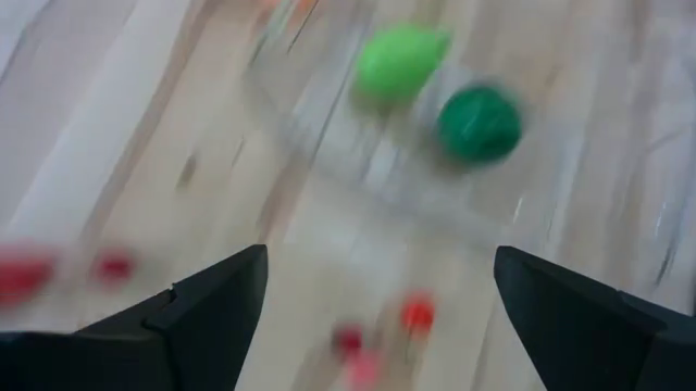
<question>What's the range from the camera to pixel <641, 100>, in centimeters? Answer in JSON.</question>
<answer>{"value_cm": 34.0}</answer>
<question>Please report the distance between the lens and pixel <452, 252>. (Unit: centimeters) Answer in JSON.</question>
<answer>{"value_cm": 28.5}</answer>
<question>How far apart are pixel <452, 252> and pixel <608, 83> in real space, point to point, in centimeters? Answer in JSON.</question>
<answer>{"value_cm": 23.5}</answer>
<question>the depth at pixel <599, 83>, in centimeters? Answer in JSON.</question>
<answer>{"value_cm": 33.6}</answer>
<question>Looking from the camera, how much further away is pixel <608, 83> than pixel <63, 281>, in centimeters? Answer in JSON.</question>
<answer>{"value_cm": 10.2}</answer>
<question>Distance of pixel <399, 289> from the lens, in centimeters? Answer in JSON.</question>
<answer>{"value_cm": 27.3}</answer>
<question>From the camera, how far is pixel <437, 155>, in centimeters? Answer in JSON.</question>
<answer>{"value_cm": 29.6}</answer>
